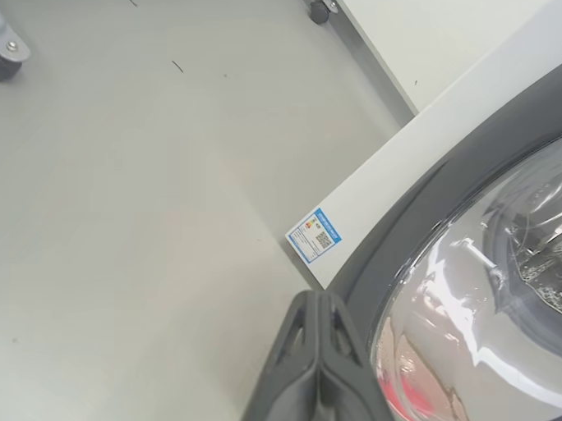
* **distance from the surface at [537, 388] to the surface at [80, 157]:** 726 millimetres
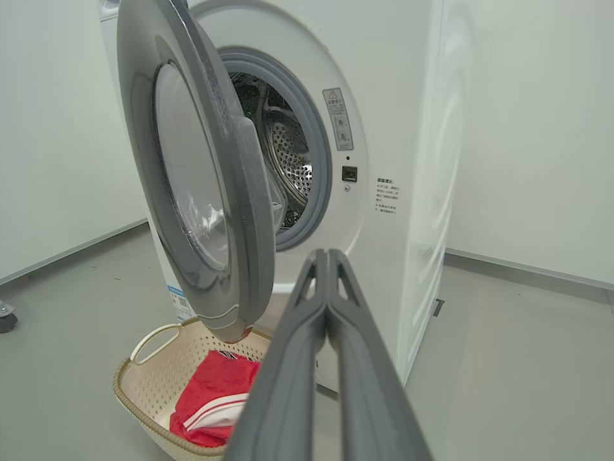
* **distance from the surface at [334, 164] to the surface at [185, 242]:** 313 millimetres
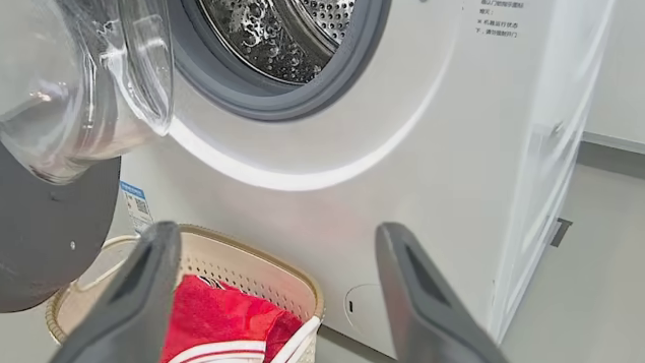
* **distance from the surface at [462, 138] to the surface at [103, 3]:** 280 millimetres
